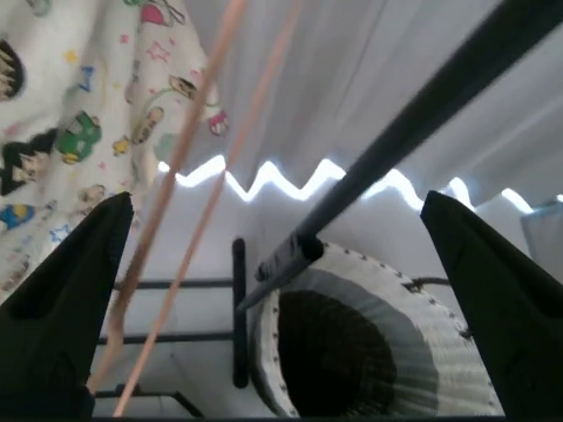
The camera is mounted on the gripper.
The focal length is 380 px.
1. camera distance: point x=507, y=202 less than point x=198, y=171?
No
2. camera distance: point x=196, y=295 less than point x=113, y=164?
No
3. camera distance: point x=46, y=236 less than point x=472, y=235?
No
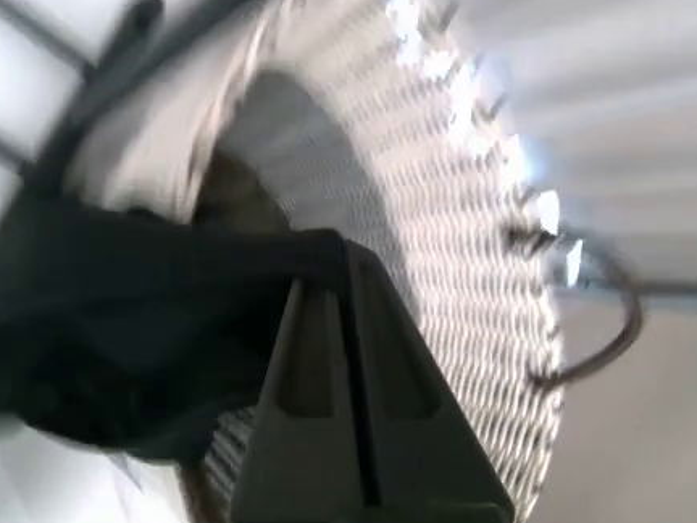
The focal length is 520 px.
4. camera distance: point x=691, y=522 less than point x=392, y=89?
No
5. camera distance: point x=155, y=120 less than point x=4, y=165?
Yes
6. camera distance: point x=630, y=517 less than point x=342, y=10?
No
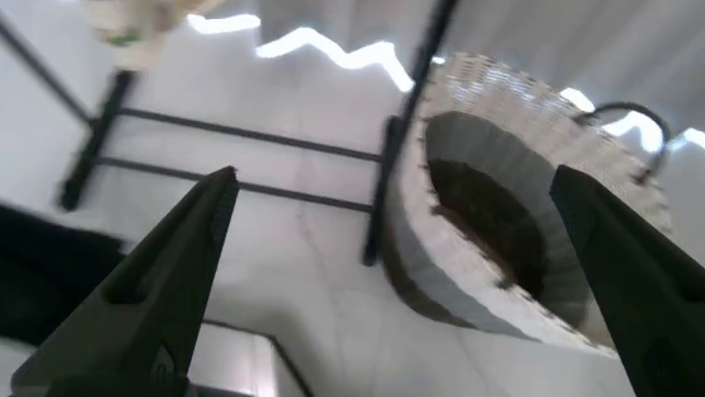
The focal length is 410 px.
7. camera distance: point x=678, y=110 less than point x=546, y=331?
No
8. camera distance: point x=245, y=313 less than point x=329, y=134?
Yes
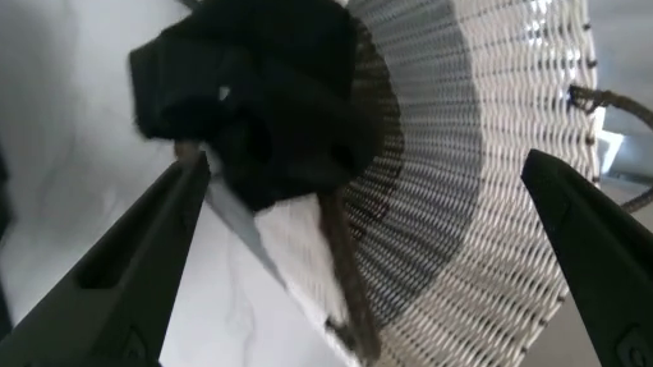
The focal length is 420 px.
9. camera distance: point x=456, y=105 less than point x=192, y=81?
No
